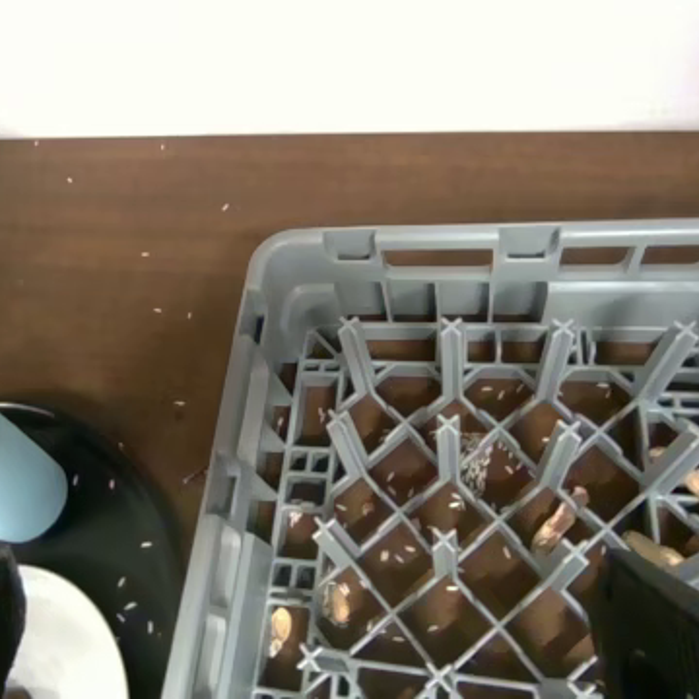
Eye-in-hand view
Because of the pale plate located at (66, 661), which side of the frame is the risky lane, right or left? left
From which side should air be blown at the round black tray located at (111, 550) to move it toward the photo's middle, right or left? left
